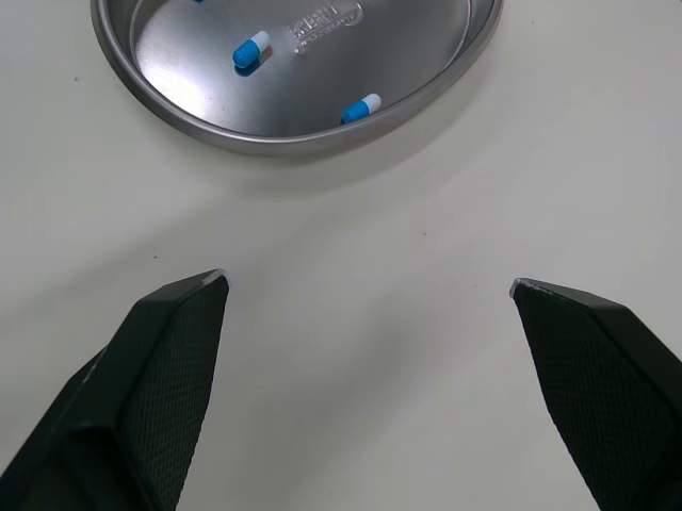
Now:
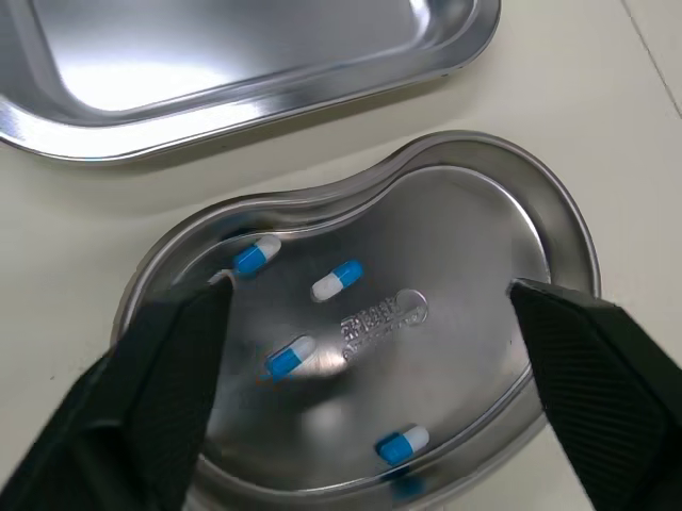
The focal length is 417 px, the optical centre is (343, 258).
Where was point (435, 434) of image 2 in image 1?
[387, 104]
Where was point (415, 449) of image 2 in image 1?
[371, 109]
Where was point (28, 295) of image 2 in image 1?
[15, 27]
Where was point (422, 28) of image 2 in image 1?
out of view
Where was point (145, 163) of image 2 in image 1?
out of view
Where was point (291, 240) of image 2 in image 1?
out of view
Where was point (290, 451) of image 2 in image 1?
[266, 124]
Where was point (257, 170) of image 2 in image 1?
out of view
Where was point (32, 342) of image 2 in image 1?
[30, 64]
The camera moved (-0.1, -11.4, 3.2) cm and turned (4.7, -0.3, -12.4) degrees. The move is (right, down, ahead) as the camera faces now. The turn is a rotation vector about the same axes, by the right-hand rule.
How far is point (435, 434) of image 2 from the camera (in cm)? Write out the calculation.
Same point in image 1: (387, 104)
Lens distortion: small
With the camera's turn undone = (387, 104) rotated by (-4.7, 0.3, 12.4) degrees = (416, 154)
Parallax in y = 154 - 434 = -280 px
Pixels from centre = 154 - 258 = -104 px
Depth = (focal length * move down - pixels from centre * move ahead) / parallax = (417 * (-11.4) - (-104) * 3.2) / (-280) = (-4753.8 - (-332.8)) / (-280) = -4421 / (-280) = 15.8 cm
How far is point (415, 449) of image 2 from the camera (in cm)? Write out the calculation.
Same point in image 1: (371, 109)
Lens distortion: small
With the camera's turn undone = (371, 109) rotated by (-4.7, 0.3, 12.4) degrees = (399, 156)
Parallax in y = 156 - 449 = -293 px
Pixels from centre = 156 - 258 = -102 px
Depth = (focal length * move down - pixels from centre * move ahead) / parallax = (417 * (-11.4) - (-102) * 3.2) / (-293) = (-4753.8 - (-326.4)) / (-293) = -4427.4 / (-293) = 15.1 cm
